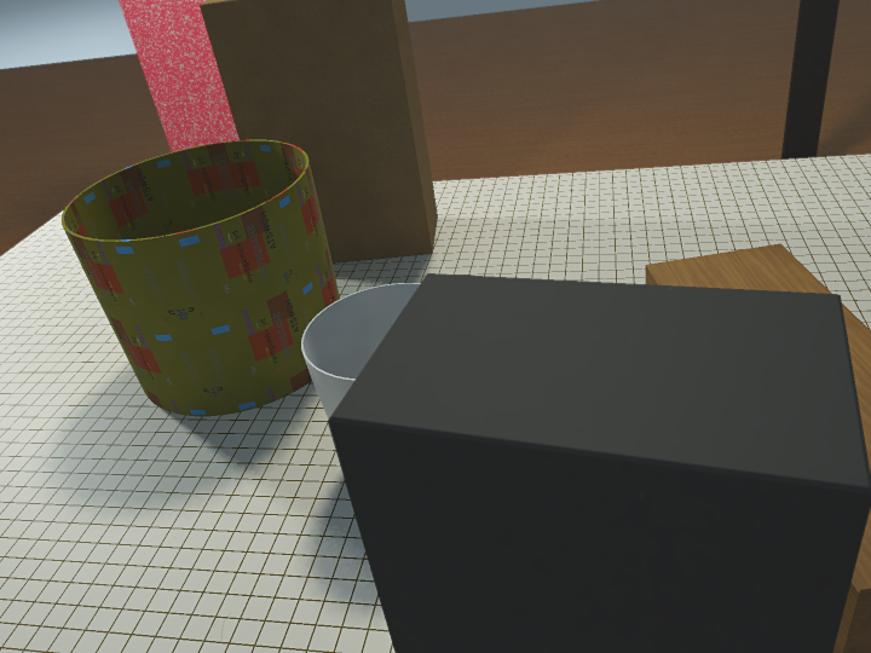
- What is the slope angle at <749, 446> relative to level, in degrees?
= 0
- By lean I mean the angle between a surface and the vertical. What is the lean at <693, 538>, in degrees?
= 0
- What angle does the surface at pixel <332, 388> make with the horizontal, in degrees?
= 87
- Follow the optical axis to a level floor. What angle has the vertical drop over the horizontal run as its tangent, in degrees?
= 33
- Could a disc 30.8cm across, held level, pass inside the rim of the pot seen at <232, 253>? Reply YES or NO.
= NO.
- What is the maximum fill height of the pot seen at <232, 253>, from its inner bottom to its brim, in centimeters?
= 13.7
